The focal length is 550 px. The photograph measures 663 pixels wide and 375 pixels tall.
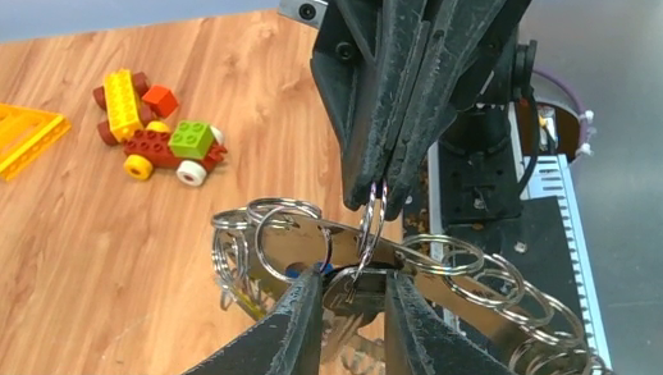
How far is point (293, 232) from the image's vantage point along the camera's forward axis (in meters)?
0.158

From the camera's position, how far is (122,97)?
0.638 m

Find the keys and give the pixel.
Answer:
(359, 347)

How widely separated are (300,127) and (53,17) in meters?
0.490

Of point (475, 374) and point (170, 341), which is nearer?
point (475, 374)

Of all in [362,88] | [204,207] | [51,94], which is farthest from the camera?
[51,94]

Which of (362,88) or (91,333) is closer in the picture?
(362,88)

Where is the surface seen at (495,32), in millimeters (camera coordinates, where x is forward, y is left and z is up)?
(184, -55, 51)

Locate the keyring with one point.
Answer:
(522, 318)

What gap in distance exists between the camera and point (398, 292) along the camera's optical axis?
12.5 cm

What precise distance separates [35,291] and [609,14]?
2.205ft

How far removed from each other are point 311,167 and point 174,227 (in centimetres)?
14.6

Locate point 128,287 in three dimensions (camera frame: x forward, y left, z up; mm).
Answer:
(511, 186, -92)

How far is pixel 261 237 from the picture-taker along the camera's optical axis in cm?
15.6

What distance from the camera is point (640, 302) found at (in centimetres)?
41.2

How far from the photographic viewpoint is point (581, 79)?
1.865 ft

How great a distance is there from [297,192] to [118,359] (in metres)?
0.217

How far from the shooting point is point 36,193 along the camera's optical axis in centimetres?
61.2

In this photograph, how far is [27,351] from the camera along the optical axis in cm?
49.0
